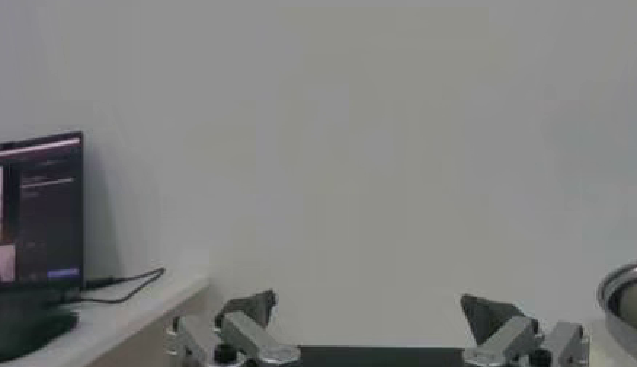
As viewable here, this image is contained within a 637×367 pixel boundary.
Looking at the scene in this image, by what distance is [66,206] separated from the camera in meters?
0.79

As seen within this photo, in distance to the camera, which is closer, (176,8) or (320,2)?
(320,2)

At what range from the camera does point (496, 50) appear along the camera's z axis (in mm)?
666

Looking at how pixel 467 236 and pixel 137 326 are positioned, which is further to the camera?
pixel 467 236

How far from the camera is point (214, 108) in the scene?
0.78m

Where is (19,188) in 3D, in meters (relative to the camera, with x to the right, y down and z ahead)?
(-0.494, 0.008, 0.823)

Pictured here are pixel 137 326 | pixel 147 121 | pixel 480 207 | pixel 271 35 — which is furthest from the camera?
pixel 147 121

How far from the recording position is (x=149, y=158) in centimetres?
81.8

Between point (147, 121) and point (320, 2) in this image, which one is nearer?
point (320, 2)

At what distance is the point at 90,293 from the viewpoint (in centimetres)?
74.5

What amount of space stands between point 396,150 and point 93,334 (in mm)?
457

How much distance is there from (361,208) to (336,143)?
0.11 meters

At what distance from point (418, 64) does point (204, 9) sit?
13.95 inches

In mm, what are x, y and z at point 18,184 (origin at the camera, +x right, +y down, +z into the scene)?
(-497, 1, 824)

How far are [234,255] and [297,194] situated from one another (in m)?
0.15

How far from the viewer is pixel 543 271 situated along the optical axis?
665mm

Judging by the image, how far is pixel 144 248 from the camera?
828 mm

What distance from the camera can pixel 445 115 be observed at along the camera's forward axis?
2.264ft

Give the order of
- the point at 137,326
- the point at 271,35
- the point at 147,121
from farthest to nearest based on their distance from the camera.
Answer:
the point at 147,121 → the point at 271,35 → the point at 137,326

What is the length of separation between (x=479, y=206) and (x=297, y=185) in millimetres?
277

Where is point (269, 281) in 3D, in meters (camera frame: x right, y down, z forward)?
(-0.077, 0.157, 0.773)

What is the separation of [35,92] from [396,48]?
63.3 cm

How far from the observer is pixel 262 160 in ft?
2.52
